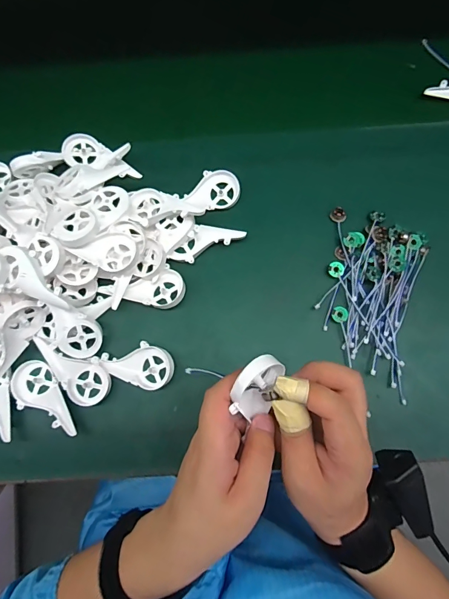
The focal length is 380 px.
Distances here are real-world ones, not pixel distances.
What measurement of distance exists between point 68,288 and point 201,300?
0.148 m

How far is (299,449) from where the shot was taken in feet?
0.908

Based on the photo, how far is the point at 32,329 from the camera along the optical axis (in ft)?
1.350

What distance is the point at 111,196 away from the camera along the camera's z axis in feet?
1.378

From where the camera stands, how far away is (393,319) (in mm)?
404

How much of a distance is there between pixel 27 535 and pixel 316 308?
1.020 metres

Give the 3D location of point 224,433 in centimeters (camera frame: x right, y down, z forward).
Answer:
(0.0, 9.3, 26.6)

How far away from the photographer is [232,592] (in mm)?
283

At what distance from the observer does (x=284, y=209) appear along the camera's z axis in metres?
0.442

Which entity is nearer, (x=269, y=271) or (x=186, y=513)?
(x=186, y=513)

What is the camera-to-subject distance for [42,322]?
41.5 centimetres

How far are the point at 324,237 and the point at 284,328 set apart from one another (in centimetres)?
11.9

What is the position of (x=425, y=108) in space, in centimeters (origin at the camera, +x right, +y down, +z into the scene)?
(25.4, -24.2, 46.7)

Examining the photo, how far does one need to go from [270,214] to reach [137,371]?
0.233 meters

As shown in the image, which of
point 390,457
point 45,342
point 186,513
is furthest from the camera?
point 45,342

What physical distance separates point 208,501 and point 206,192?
328 mm

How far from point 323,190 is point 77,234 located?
285 mm

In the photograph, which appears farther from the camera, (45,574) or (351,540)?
(45,574)

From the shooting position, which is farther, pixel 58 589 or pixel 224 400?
pixel 58 589

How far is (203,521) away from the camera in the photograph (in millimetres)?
263

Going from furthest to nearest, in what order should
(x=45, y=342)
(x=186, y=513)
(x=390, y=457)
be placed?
(x=45, y=342) → (x=390, y=457) → (x=186, y=513)

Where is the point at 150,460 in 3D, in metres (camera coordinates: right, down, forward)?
(-0.074, 0.162, 0.387)

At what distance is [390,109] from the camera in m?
0.471
